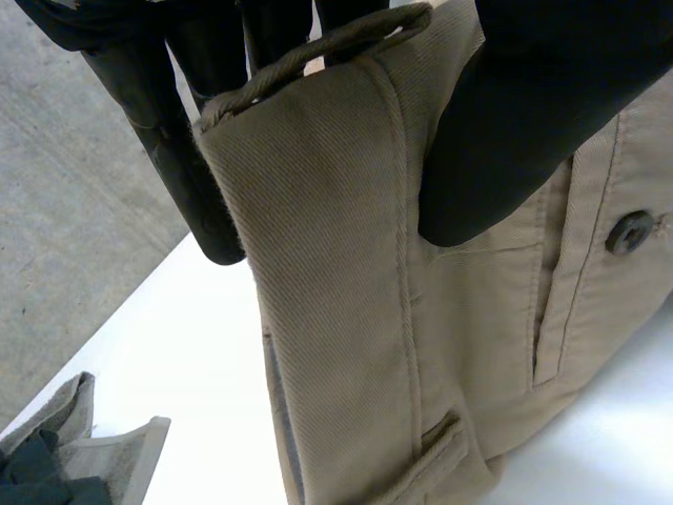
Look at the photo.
depth check: point <195, 324> vs point <58, 161>, which is farther
Tell me briefly.
My answer is point <58, 161>.
depth check: point <96, 369> vs point <73, 345>, which is farther
Tell me briefly.
My answer is point <73, 345>.
depth check: point <140, 327> vs point <96, 172>, which is farther
Tell me briefly.
My answer is point <96, 172>.
Looking at this photo, what's the depth of point <82, 67>? Measure in centimetres. Round it. Tell me briefly.
About 66 cm.
Estimate how far point <58, 161> lies from point <73, 345> in the physical scene. Measure in centimetres. Round it. Tell me briefly.
Approximately 29 cm.
